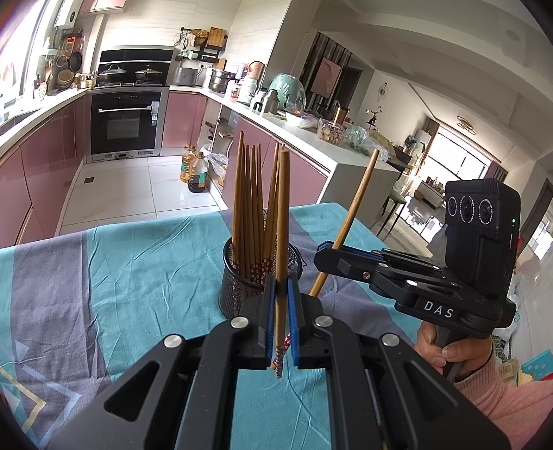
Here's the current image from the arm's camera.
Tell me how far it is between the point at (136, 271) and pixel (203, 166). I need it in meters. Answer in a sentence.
The point at (136, 271) and pixel (203, 166) sit about 1.52 metres from each other.
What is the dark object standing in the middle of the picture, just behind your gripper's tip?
It is a black mesh holder with several wooden sticks standing in it.
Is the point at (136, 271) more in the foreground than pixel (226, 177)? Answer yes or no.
yes
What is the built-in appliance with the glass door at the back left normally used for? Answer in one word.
Baking
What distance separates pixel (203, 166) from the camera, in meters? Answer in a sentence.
The depth of pixel (203, 166) is 1.62 metres.
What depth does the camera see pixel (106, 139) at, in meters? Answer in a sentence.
The camera is separated from pixel (106, 139) by 1.52 metres.
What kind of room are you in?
A home kitchen.
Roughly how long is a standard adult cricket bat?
A standard adult cricket bat is a little under one metre long.
